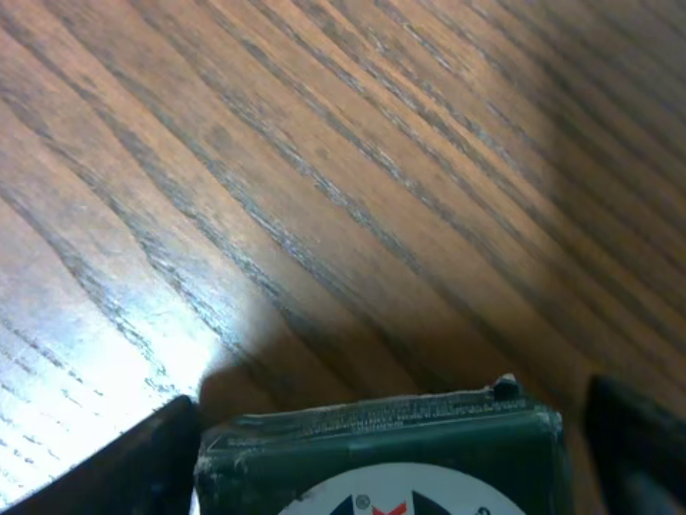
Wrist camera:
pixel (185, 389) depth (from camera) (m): 0.101
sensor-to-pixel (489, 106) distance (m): 0.098
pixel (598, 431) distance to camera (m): 0.080
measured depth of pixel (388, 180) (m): 0.099
